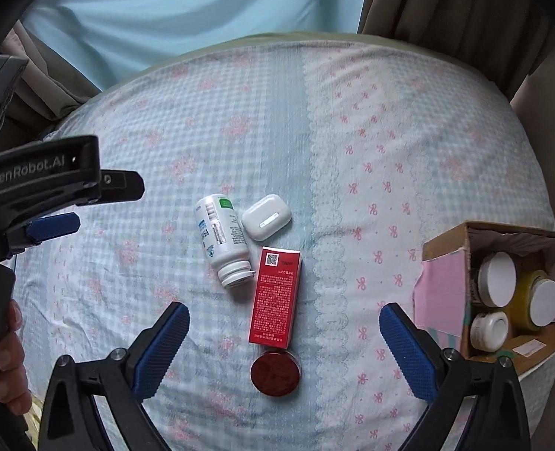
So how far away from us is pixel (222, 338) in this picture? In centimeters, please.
25.2cm
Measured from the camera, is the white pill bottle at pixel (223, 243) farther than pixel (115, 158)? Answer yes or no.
no
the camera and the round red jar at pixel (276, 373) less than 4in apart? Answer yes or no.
no
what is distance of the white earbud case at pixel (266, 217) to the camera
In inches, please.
10.8in
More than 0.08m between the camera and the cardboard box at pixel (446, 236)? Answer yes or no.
yes
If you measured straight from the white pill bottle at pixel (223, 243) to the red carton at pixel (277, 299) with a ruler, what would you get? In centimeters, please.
8.3cm
